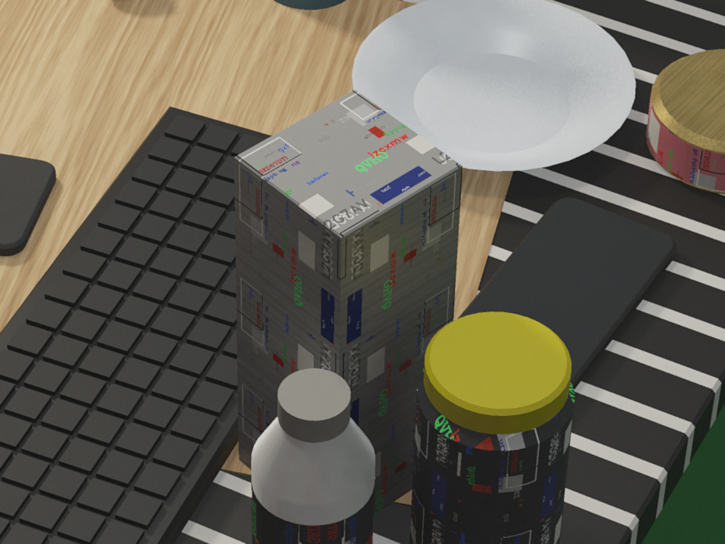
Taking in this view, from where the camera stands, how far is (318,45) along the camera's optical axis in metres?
1.478

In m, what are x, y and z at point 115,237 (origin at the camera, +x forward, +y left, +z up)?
(1.336, 0.122, 0.017)

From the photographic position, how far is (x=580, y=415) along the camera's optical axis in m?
1.278

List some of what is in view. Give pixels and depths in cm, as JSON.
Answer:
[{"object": "bottle", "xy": [313, 467], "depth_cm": 111.0}, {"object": "box", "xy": [345, 270], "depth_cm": 110.4}]

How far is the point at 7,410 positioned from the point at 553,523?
265 millimetres

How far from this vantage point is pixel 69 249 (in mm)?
1333

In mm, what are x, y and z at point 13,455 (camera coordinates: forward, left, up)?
(1231, 159, -84)

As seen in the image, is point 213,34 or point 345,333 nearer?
point 345,333

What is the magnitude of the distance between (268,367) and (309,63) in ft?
1.052

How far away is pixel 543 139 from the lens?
1.418m

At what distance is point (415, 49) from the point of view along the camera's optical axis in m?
1.461

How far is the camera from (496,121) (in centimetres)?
142.8

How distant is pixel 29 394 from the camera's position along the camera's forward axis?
1.255 meters

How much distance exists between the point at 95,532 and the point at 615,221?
331 millimetres

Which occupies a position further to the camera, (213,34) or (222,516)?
(213,34)

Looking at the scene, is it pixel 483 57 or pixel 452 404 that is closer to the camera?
pixel 452 404

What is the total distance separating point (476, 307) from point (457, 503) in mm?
198

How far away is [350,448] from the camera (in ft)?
3.664
